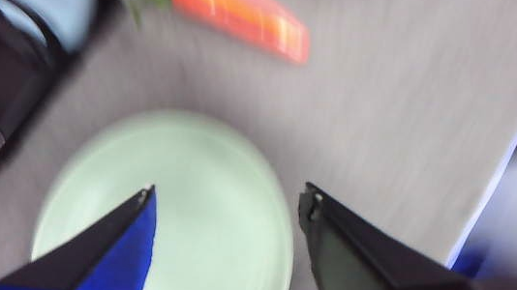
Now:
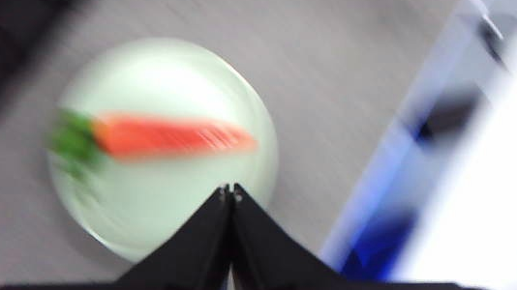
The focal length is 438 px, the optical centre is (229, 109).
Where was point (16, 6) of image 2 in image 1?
out of view
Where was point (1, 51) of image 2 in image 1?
out of view
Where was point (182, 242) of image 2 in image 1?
on the gripper
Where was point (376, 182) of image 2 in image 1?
out of view
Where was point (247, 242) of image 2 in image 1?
on the gripper
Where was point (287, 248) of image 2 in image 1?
on the gripper
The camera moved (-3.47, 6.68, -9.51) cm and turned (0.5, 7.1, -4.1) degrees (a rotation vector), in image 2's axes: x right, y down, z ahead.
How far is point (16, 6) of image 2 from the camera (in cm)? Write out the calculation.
Match in image 1: out of view, so can't triangulate
Depth ≈ 48.8 cm
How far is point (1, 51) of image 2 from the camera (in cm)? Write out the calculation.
Match in image 1: out of view, so can't triangulate
Depth ≈ 46.0 cm
